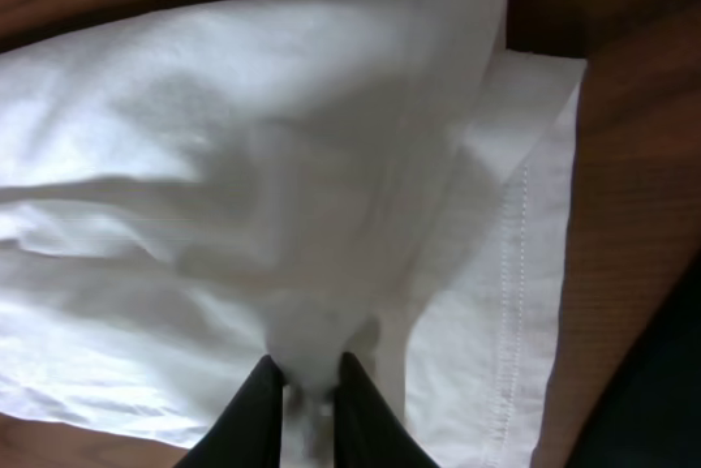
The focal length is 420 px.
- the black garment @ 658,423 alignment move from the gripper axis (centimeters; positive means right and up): (14.0, -6.9)
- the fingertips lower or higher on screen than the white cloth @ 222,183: lower
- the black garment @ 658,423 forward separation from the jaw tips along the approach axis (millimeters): 51
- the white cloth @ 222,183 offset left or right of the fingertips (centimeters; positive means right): -3.0
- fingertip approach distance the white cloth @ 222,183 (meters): 0.065
